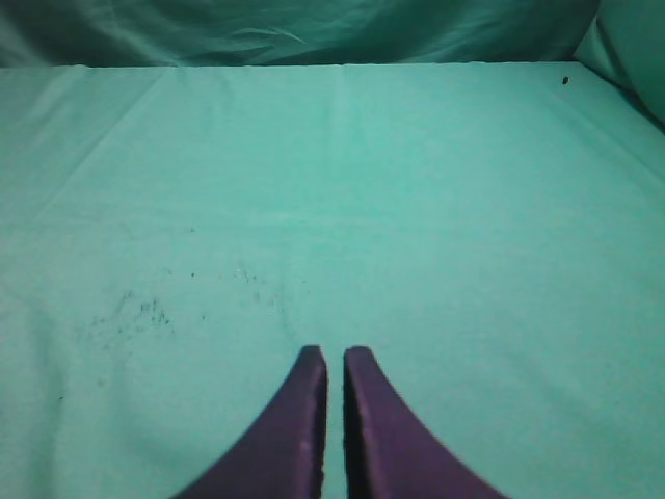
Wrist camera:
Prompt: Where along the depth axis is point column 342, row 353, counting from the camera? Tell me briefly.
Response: Close to 11.7 in.

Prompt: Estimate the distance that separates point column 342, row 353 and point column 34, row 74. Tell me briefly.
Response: Around 25.3 in.

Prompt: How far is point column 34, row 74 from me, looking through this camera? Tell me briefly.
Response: I'd say 27.6 in.

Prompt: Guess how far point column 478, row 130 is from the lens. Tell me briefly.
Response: Estimated at 20.1 in.

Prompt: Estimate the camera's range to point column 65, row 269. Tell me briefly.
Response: The depth is 14.5 in.

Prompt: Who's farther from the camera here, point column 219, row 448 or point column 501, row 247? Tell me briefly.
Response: Point column 501, row 247 is further.

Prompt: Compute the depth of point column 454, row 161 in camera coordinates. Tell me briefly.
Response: Looks like 18.3 in.

